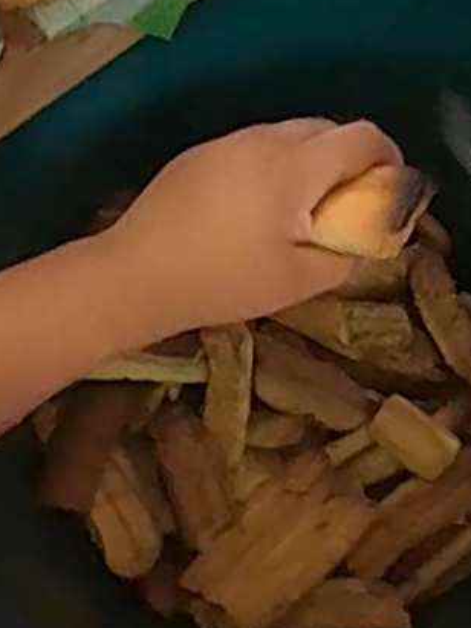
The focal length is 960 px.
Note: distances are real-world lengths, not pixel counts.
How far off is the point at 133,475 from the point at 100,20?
378 mm

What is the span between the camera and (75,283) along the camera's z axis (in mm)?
348

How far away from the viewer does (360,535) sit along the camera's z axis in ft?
2.403

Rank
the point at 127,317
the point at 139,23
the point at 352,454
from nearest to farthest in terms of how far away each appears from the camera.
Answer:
1. the point at 127,317
2. the point at 139,23
3. the point at 352,454

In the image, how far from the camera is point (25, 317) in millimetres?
344

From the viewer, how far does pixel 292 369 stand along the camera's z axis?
0.755m

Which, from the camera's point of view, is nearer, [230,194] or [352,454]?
[230,194]

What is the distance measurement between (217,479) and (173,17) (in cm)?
36.2

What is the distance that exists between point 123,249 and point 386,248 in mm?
97

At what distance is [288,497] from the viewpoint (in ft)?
2.379

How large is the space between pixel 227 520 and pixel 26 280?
1.344 ft

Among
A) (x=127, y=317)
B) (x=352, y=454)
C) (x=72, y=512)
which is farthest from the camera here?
(x=352, y=454)

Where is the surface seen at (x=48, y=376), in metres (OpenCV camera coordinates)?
(-0.067, 0.022, 0.349)

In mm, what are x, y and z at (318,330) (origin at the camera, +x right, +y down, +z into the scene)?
(65, 12, 763)

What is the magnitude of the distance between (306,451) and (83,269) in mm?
422

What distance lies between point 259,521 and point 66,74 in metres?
0.375

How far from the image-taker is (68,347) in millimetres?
345

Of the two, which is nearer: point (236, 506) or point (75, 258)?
point (75, 258)

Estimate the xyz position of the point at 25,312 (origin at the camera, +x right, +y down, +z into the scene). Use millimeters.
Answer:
(-74, -1, 344)

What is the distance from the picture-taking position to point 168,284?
349mm

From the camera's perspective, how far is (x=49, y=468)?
679mm

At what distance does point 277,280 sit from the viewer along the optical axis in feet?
1.185

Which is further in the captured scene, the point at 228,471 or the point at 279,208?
the point at 228,471
